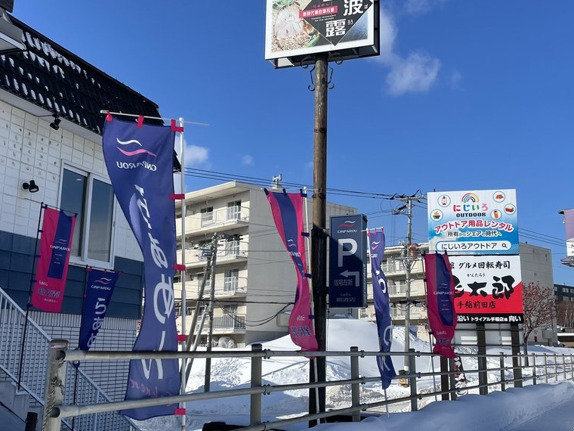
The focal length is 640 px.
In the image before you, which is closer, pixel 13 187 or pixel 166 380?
pixel 166 380

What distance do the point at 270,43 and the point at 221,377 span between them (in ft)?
68.0

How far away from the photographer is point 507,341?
62.9 ft

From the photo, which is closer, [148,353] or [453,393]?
[148,353]

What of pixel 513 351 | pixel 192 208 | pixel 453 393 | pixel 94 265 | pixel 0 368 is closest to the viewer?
pixel 0 368

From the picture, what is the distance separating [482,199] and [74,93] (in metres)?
12.8

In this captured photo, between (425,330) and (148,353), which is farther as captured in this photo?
(425,330)

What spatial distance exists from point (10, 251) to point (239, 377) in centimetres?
2158

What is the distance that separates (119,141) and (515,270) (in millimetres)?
15825

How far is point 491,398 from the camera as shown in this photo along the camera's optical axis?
11424 millimetres

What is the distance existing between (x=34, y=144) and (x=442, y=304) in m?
8.69

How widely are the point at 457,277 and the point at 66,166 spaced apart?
38.6ft

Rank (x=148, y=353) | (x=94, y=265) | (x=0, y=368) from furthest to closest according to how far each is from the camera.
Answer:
1. (x=94, y=265)
2. (x=0, y=368)
3. (x=148, y=353)

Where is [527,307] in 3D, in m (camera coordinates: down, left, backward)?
(9.76, -25.63, -67.15)

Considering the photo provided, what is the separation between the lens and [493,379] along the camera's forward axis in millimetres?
25773

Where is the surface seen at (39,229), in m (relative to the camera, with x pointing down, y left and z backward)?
(0.24, 4.25, -11.22)

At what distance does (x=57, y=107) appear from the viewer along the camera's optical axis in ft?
37.1

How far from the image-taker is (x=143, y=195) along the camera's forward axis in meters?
5.12

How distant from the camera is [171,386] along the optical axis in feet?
16.1

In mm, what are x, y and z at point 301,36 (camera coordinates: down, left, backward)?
(-3705, -312, -13222)

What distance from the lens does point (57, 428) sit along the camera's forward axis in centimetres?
354

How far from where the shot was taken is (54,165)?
11.9m

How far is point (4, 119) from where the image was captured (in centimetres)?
1106
